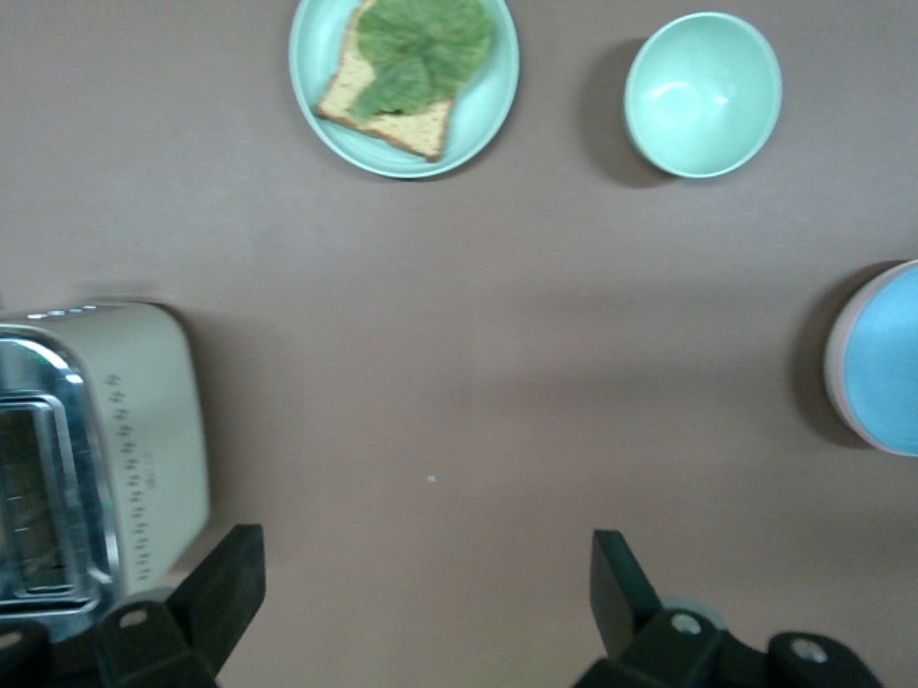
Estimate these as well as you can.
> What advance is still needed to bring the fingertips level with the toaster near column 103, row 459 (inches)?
8.7
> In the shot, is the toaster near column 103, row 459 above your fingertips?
yes
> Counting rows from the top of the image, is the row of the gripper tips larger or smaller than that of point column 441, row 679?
smaller
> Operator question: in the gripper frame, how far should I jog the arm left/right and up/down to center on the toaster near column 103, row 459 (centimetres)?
24.3 to the left / 3.4 down
